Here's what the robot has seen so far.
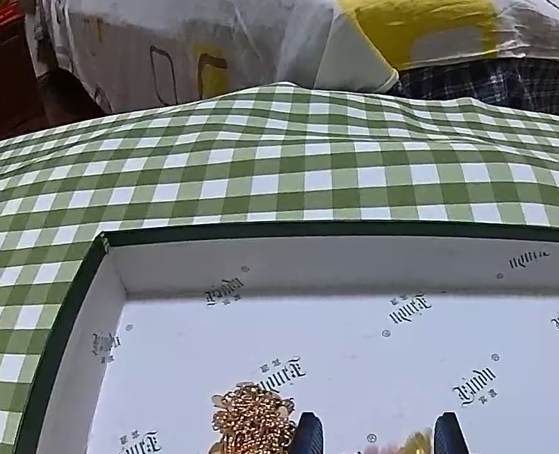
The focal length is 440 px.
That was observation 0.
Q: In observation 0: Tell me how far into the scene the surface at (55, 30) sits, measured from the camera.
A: 147.8 centimetres
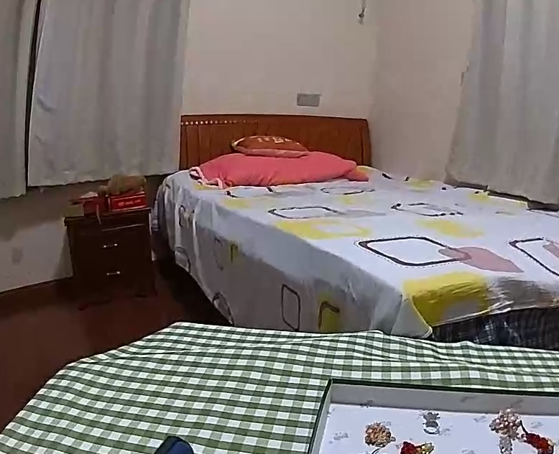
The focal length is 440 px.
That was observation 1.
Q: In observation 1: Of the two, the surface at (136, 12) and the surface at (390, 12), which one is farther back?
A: the surface at (390, 12)
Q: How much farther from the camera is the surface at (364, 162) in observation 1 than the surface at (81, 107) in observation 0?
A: 146.5 centimetres
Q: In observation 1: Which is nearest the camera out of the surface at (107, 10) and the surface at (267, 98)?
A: the surface at (107, 10)
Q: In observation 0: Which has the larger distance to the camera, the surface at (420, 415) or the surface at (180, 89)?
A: the surface at (180, 89)
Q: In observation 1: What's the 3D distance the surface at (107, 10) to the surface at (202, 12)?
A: 61.7 centimetres
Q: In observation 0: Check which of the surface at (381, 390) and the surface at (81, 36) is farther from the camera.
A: the surface at (81, 36)
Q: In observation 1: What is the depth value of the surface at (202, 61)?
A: 263.5 centimetres
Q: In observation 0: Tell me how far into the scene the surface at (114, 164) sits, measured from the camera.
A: 27.8 centimetres
